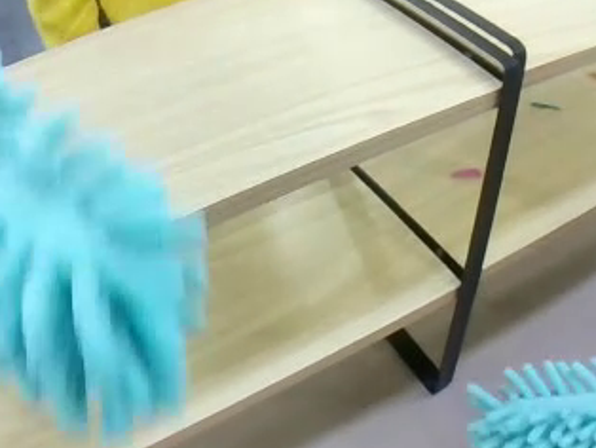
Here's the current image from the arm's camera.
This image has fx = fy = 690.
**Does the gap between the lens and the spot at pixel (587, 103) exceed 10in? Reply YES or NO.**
YES

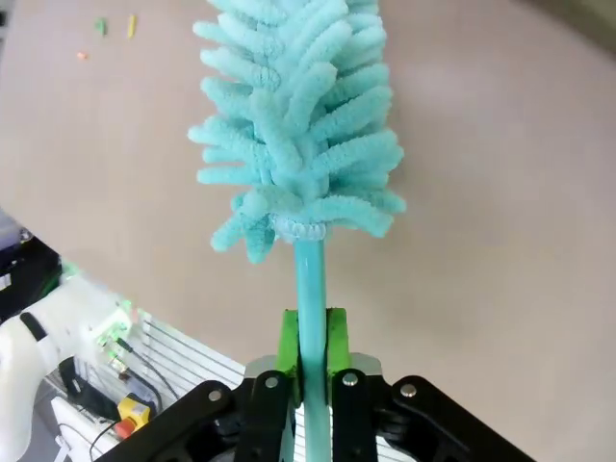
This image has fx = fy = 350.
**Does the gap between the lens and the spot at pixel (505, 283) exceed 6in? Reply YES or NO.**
YES

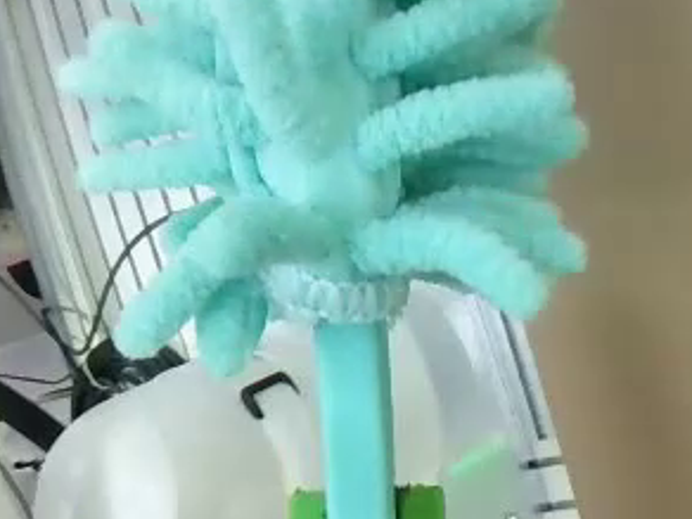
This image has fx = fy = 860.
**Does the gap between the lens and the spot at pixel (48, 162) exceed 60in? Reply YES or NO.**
NO

